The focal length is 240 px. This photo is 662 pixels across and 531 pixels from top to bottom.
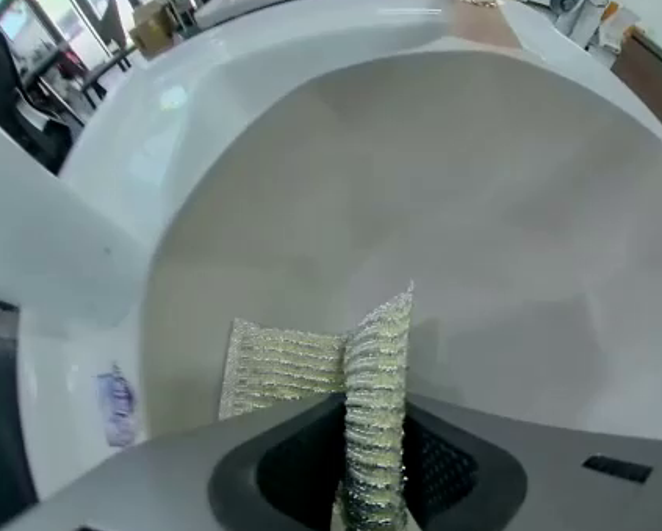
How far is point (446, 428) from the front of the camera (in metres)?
0.061

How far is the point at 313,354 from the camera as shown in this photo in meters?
0.113

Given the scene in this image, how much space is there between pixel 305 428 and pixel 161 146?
16.8cm

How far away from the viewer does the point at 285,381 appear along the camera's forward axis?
11.0 centimetres

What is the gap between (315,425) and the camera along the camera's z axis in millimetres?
75

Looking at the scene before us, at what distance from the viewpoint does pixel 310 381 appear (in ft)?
0.358

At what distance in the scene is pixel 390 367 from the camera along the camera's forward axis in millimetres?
84

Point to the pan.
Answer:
(500,221)

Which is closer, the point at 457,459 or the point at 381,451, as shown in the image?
the point at 457,459

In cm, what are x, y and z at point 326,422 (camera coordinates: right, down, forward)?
(-0.3, 6.0, 8.0)

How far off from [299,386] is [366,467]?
5.0 cm

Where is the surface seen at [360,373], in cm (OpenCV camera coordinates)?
(1.1, 4.5, 9.1)

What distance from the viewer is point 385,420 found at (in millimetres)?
75

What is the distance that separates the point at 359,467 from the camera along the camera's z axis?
7.5 centimetres

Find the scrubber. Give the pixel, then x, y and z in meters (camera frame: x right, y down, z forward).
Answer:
(376, 408), at (0.016, 0.054, 0.079)

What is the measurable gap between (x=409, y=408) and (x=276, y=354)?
6.8 centimetres
